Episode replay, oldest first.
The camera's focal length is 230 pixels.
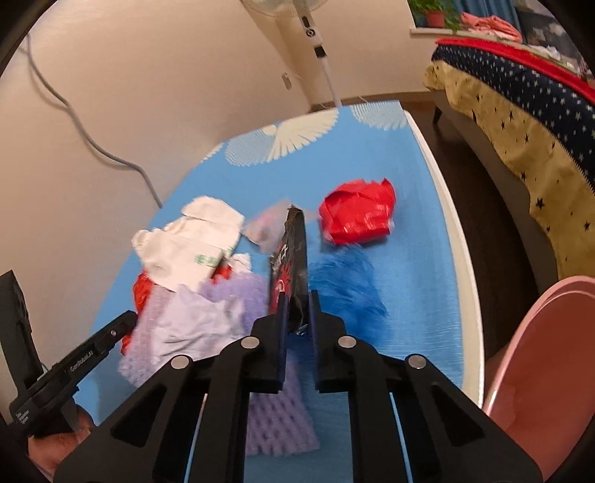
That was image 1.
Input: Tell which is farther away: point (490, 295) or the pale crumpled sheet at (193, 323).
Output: point (490, 295)
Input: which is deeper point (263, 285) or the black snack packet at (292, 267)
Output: point (263, 285)
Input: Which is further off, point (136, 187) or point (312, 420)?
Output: point (136, 187)
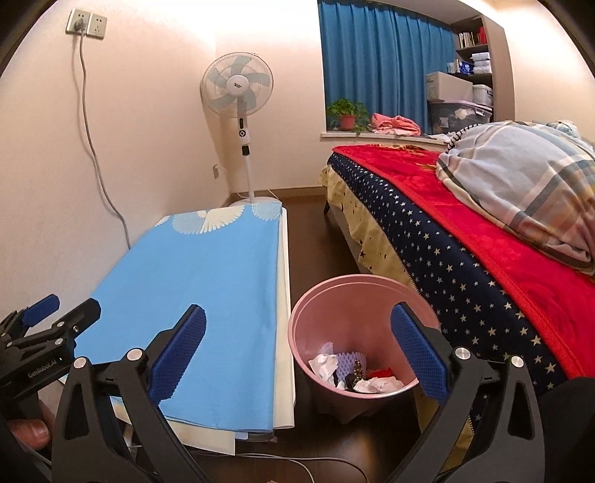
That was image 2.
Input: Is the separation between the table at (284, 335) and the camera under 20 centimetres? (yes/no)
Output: no
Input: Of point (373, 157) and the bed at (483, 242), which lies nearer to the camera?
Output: the bed at (483, 242)
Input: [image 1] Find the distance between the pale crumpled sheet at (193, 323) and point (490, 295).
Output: 61.4 centimetres
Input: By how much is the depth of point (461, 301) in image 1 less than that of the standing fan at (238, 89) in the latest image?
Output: 93.4 centimetres
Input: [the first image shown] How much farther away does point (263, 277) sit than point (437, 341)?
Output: 7.4 centimetres
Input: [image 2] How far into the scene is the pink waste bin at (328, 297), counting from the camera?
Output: 42.3 centimetres
